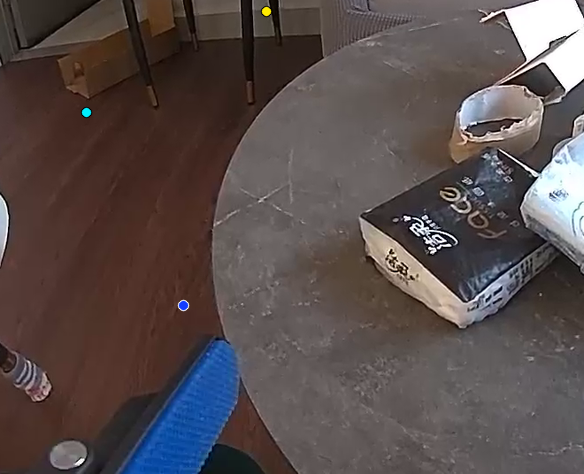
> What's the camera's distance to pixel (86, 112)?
154.4cm
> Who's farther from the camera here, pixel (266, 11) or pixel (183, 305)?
pixel (266, 11)
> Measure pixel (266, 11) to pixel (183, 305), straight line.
115.9cm
